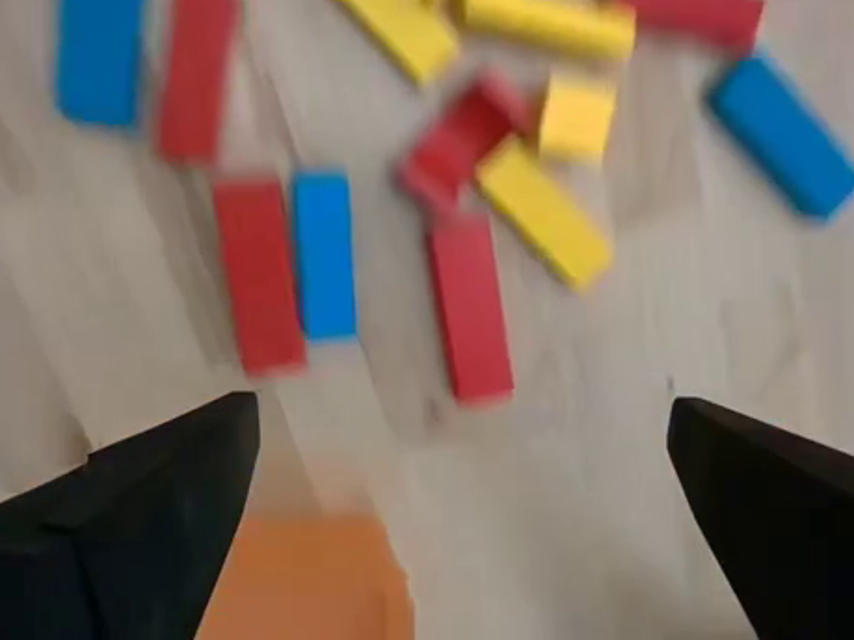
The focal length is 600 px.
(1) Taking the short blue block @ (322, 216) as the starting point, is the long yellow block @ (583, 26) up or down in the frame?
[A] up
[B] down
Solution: A
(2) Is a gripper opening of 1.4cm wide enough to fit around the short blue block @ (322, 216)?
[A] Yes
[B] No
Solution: B
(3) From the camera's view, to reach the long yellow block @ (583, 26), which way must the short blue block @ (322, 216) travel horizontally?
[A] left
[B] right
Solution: B
